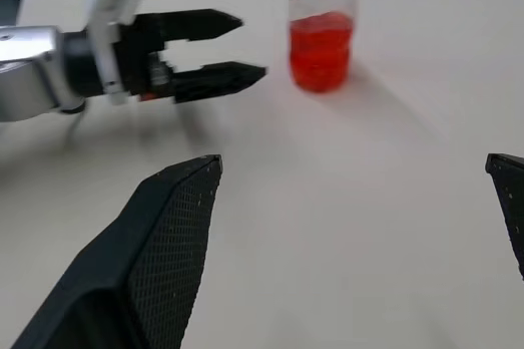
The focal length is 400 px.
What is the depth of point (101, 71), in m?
0.285
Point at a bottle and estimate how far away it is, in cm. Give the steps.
Pixel: (323, 9)
Endpoints: (289, 6), (356, 6)
Apparent size = 356 - 289 = 67 px
True size ≈ 6.5 cm
Distance from the camera = focal length · true size / apparent size = 400 · 6.5 / 67 = 38.8 cm
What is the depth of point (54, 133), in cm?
35.2
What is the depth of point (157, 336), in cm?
6.4
